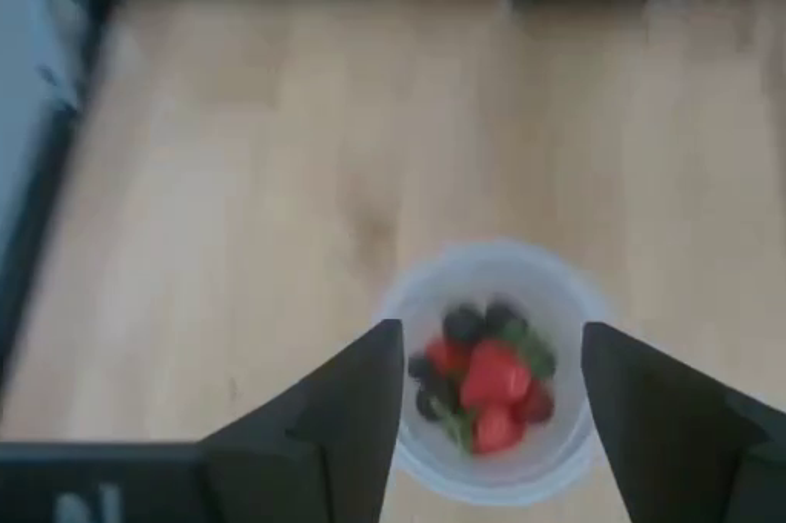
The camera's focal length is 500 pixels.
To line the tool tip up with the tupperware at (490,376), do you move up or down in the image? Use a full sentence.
In image space, the end effector points at the tupperware at (490,376) after moving down.
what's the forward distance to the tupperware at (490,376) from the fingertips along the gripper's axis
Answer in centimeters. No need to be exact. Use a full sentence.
The axial distance from the jaws to the tupperware at (490,376) is 12 cm.
